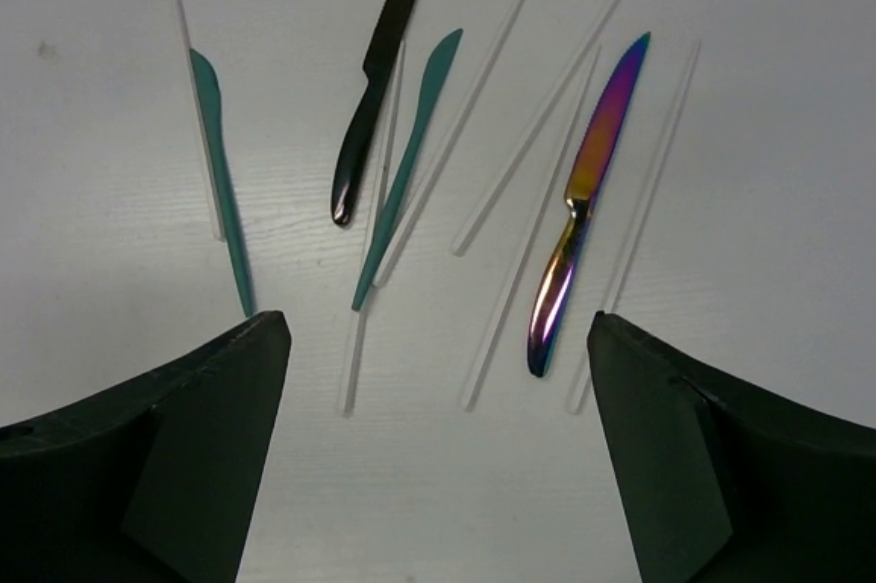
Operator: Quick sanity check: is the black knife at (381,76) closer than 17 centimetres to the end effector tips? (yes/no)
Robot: no
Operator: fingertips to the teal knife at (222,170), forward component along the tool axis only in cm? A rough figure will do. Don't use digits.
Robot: twenty centimetres
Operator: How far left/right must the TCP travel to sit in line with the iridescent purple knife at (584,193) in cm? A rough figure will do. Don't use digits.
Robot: right eight centimetres
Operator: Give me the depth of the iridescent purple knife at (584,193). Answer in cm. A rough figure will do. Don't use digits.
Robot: thirty-four centimetres
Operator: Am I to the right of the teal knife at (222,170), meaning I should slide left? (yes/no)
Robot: yes
